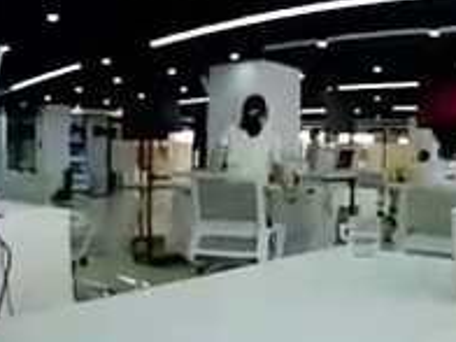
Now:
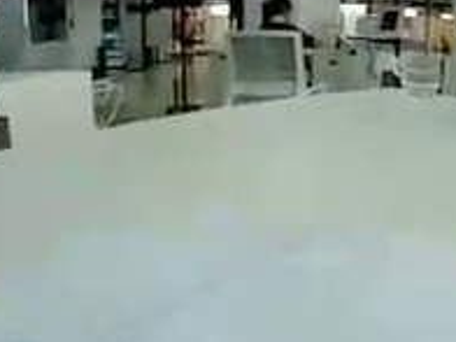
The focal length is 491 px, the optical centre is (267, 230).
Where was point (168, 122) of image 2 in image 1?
[148, 293]
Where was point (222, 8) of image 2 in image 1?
[186, 136]
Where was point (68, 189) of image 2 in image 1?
out of view
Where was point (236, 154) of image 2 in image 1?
[215, 330]
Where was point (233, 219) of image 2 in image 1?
out of view
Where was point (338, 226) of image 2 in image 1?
out of view
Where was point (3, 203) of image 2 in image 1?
out of view
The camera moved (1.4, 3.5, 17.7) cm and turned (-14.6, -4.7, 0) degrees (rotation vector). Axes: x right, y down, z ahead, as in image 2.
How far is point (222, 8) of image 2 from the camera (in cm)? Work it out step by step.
In image 1: (186, 136)
Lens distortion: too large to triangulate
Depth ~ 481.2 cm
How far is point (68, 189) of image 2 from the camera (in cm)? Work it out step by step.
In image 1: out of view, so can't triangulate
Depth ~ 32.9 cm
